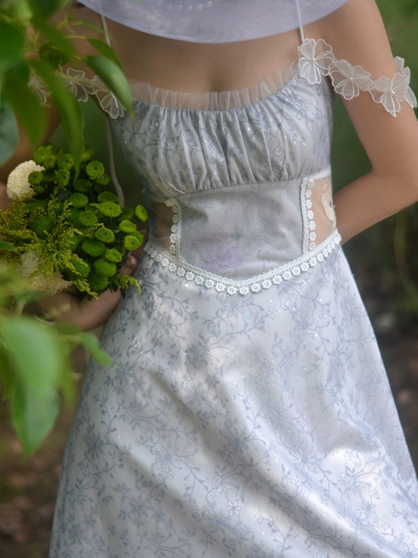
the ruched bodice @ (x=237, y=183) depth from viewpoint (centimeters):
109.9
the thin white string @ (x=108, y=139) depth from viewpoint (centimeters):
123.1
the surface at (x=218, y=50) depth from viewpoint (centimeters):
108.8
